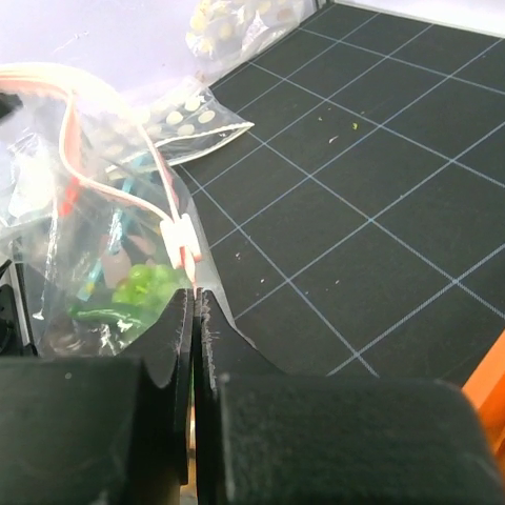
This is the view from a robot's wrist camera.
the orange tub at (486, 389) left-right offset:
26 mm right
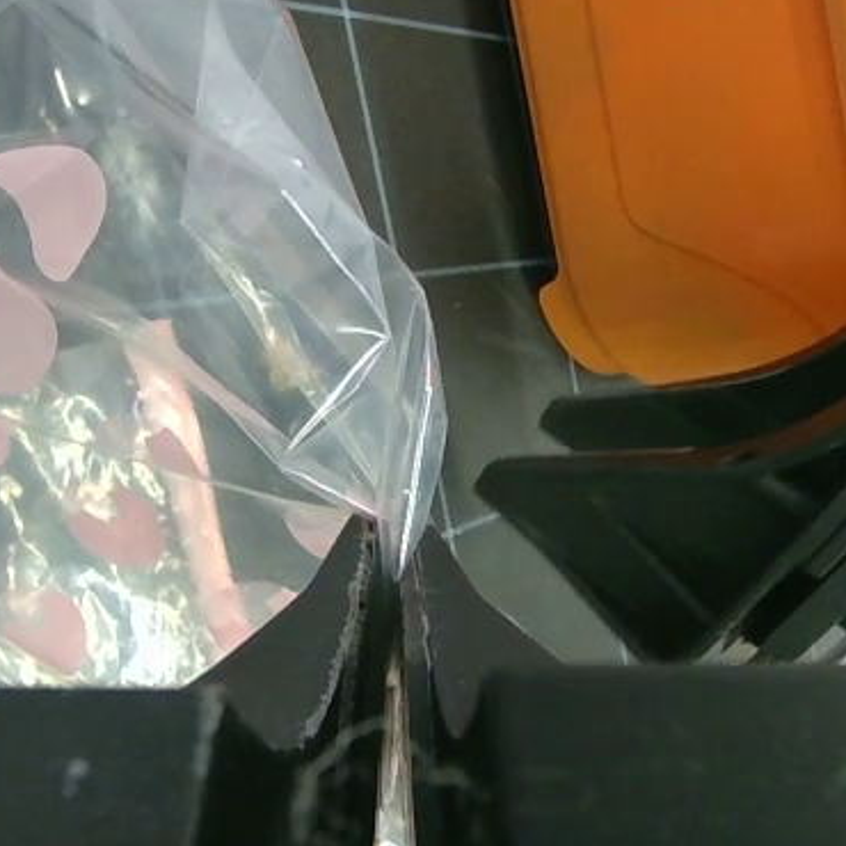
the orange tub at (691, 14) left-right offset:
110 mm right
